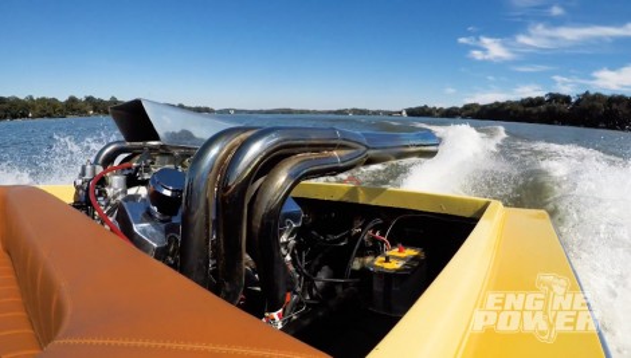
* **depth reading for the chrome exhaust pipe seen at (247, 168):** 4.3 feet
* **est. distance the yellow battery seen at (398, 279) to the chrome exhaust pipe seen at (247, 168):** 2.9 feet
